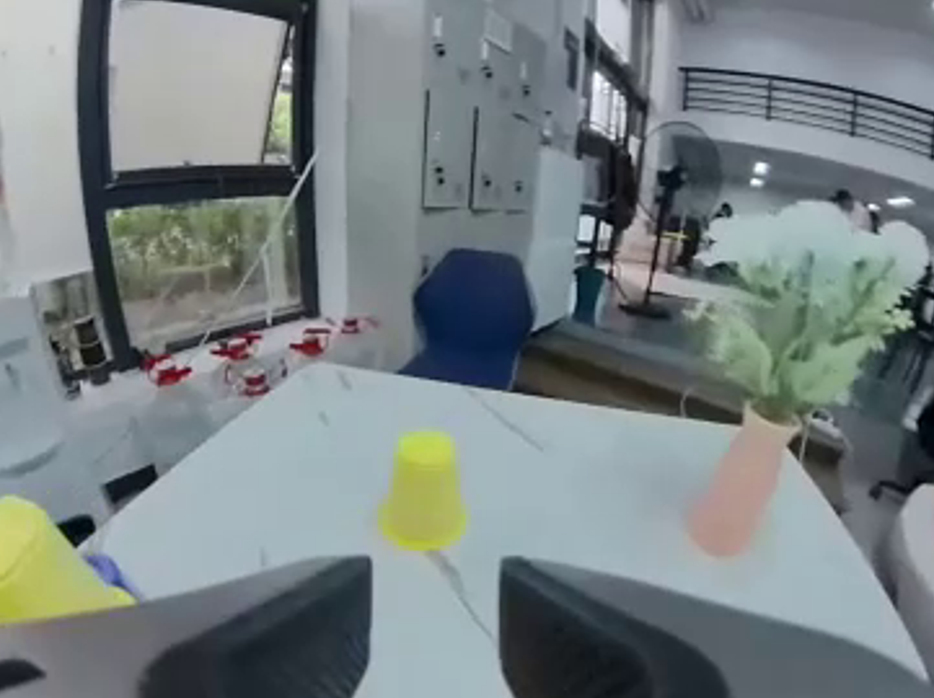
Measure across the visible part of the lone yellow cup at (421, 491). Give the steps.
Real size ≈ 5.3 cm
Endpoints: (389, 491), (459, 491)
Size in pixels = 459 - 389 = 70 px
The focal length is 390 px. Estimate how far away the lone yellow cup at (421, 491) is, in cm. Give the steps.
Depth = focal length × real size / size in pixels = 390 × 5.3 / 70 = 29.5 cm
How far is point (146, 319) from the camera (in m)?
1.461
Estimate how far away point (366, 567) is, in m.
0.104
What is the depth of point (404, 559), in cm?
28.1
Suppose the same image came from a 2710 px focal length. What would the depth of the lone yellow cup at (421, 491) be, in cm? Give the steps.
Depth = focal length × real size / size in pixels = 2710 × 5.3 / 70 = 205.2 cm
